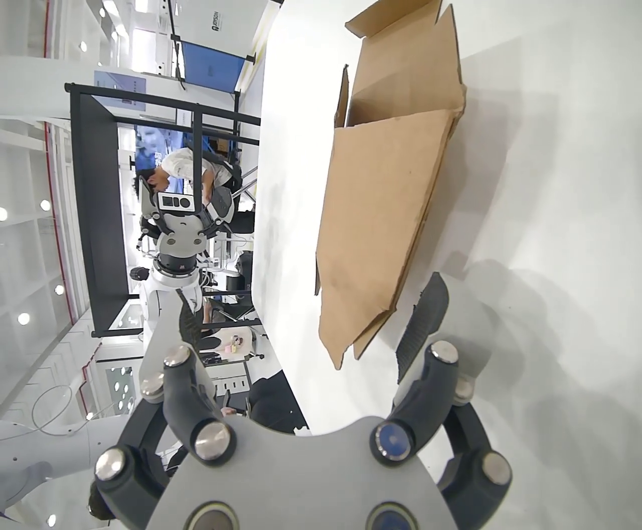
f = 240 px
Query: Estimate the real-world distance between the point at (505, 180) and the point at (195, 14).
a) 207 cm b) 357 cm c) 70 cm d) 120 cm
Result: b
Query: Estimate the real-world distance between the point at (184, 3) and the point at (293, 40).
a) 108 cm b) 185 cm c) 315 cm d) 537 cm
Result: c
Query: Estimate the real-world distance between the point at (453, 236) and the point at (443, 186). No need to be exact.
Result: 3 cm
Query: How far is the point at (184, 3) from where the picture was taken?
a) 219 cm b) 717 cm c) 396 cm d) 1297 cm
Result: a
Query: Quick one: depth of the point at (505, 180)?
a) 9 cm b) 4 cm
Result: a
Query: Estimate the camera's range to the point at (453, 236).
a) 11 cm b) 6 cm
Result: a
